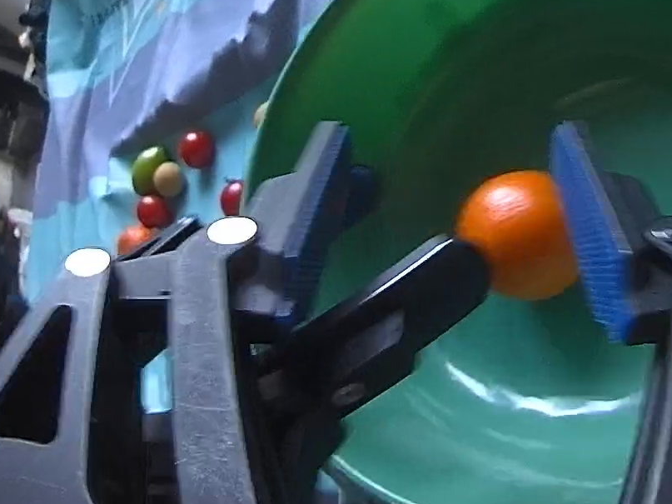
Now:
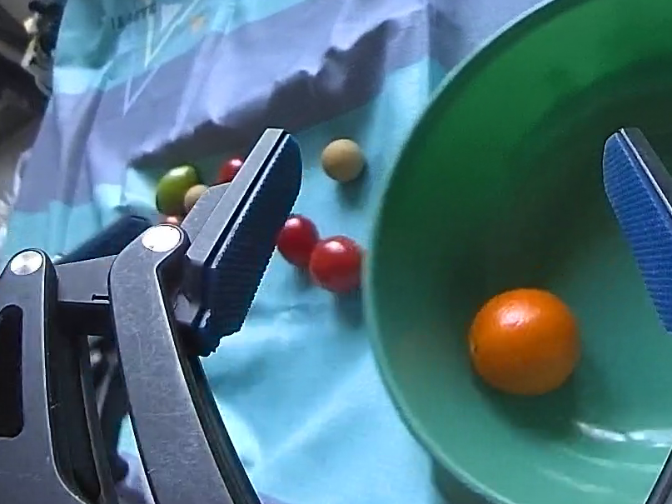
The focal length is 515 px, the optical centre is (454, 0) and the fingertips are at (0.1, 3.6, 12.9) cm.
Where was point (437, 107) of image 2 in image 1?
[305, 60]
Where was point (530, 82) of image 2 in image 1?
[407, 21]
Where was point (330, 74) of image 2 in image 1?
[254, 39]
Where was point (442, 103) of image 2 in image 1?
[310, 56]
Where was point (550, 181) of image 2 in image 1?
[445, 124]
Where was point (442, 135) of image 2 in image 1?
[316, 88]
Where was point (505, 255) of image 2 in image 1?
[403, 206]
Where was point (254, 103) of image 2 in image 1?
[198, 77]
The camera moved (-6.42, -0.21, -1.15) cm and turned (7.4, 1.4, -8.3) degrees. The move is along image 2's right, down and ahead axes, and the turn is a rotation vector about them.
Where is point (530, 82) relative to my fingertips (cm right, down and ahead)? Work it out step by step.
In image 1: (407, 21)
Lens distortion: small
Without the rotation = (407, 21) rotated by (-7.4, -1.4, 8.3) degrees = (386, 80)
Disparity in x = 386 - 530 = -144 px
Pixels from centre = 386 - 454 = -68 px
Depth = (focal length × move right - pixels from centre × move ahead) / disparity = (515 × (-6.42) - (-68) × (-1.15)) / (-144) = (-3306.3 - 78.2) / (-144) = -3384.5 / (-144) = 23.5 cm
Right of the camera = (x - centre x) × depth / focal length = (530 - 454) × 23.5 / 515 = 3.5 cm
Down from the camera = (y - centre y) × depth / focal length = (82 - 0) × 23.5 / 515 = 3.7 cm
From the fingertips = (right, down, depth) - fingertips = (3.5, 3.7, 23.5) - (0.1, 3.6, 12.9) = (3.4, 0.1, 10.6) cm
Would closing now pinch that exact spot? no
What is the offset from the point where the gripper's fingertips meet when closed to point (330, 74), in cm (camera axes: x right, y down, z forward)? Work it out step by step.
In image 1: (254, 39)
Lens distortion: too large to triangulate
Depth ≈ 32.6 cm
Right of the camera ≈ -8.1 cm
Down from the camera ≈ 4.8 cm
From the fingertips = (right, down, depth) - fingertips = (-8.1, 4.8, 32.6) - (0.1, 3.6, 12.9) = (-8.2, 1.2, 19.7) cm
Would closing now pinch that exact spot? no
